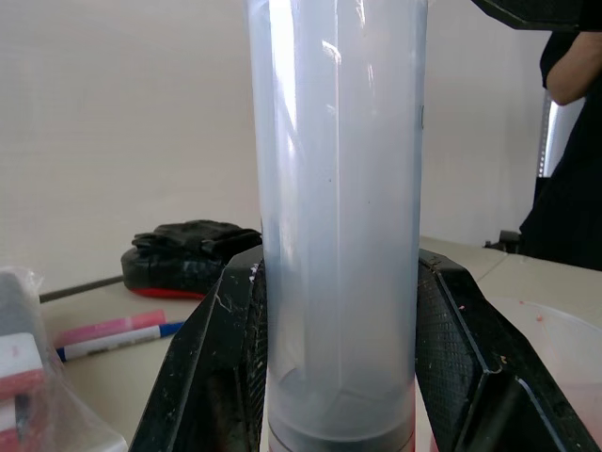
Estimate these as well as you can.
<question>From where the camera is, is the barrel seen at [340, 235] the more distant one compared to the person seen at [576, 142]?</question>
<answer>No.</answer>
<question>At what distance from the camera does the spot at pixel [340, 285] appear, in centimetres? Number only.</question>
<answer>7.2</answer>
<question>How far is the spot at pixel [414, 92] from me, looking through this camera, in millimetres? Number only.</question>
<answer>70</answer>
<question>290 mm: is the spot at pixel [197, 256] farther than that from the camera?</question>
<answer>Yes.</answer>
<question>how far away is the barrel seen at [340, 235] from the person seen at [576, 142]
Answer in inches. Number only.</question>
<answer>40.8</answer>
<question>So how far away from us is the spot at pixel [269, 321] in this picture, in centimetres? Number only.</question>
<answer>8.2</answer>
